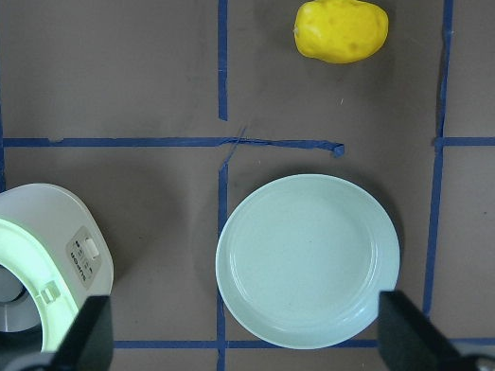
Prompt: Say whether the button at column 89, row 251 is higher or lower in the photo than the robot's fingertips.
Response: higher

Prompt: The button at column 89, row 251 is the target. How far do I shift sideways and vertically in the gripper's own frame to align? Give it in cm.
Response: 13 cm to the left, 7 cm down

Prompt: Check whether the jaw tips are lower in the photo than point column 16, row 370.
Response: no

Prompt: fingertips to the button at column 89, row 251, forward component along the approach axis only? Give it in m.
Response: approximately 0.25 m

